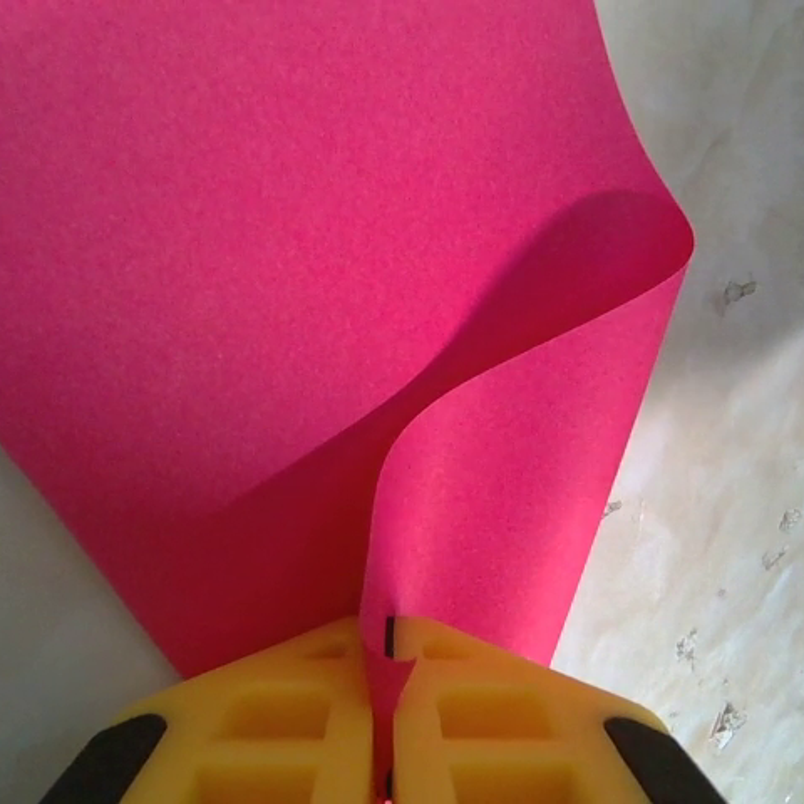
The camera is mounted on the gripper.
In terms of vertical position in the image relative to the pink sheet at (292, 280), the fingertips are further down.
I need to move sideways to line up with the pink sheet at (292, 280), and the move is 1 cm left.
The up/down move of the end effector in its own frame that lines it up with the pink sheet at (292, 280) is 5 cm up.
